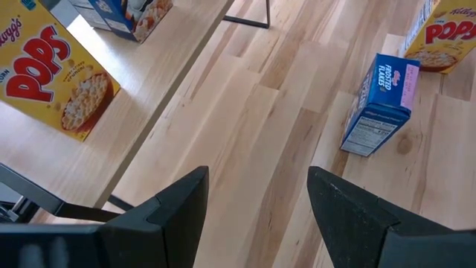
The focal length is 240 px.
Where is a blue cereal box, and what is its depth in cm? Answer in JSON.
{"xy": [381, 109], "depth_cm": 23.5}
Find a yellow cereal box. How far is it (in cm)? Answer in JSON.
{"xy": [58, 85], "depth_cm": 20.1}
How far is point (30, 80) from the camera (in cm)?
18.2
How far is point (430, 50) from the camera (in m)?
0.34
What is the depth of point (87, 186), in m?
0.22
